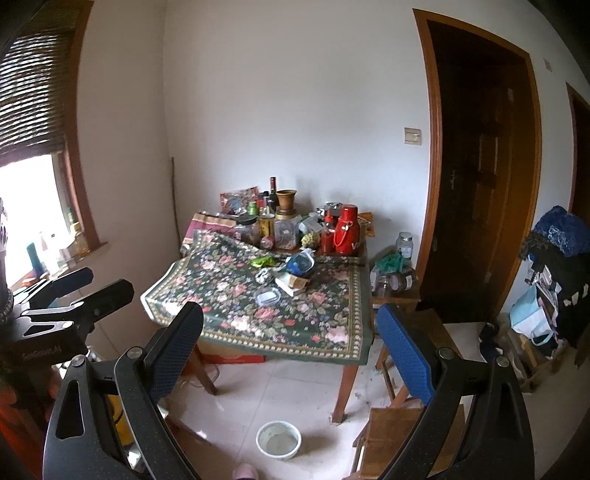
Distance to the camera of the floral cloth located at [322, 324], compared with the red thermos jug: closer.
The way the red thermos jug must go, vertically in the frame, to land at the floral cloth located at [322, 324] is down.
